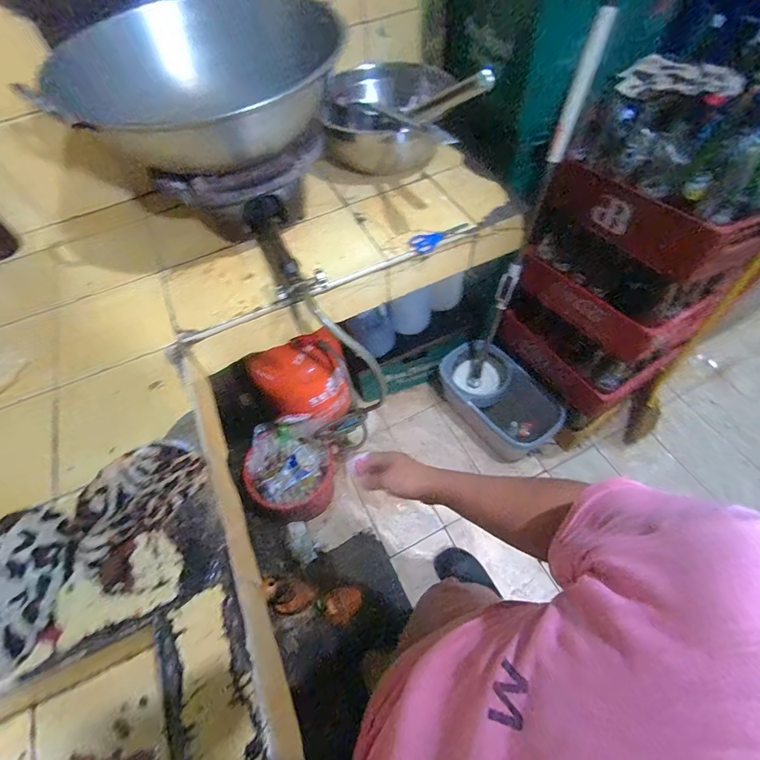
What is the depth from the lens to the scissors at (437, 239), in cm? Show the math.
Opposite edges: (408, 244), (475, 227)
Actual size across the line of sight ≈ 13.3 cm
Apparent size = sqrt((475 - 408)^2 + (244 - 227)^2) = 69 px
Focal length ≈ 400 px
Depth = focal length * actual size / apparent size = 400 * 13.3 / 69 = 77.1 cm
